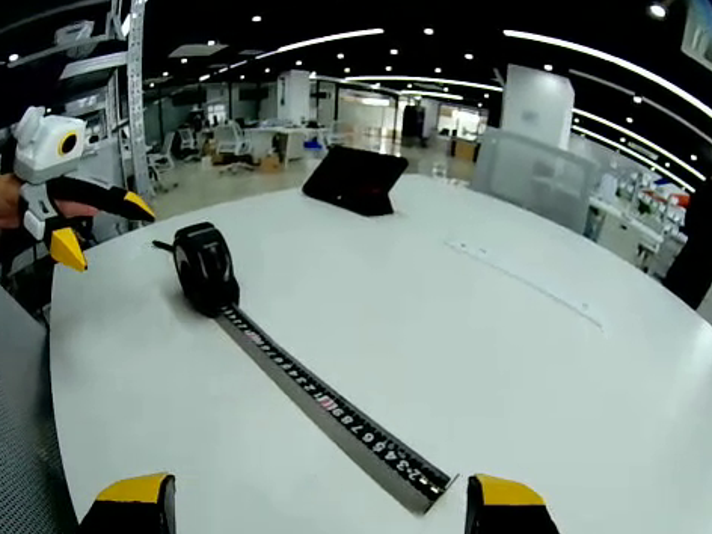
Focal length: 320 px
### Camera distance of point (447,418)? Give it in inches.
8.5

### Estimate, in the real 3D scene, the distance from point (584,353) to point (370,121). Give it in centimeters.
588.3

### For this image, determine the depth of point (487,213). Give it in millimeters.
753

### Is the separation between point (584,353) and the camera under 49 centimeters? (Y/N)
Y.

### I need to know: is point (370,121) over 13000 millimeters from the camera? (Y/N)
N.

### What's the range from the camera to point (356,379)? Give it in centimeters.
24.5

